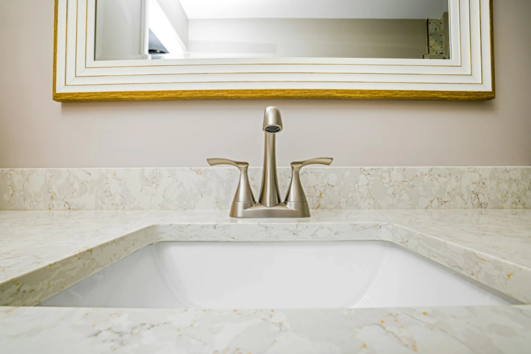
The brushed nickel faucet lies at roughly 60.9 cm from the camera.
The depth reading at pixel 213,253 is 52.2 cm.
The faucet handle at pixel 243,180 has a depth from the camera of 62.2 cm.
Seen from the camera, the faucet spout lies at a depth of 61.2 cm.
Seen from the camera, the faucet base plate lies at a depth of 58.5 cm.
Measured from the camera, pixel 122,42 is 75.1 cm away.
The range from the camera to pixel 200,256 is 52.2 cm.
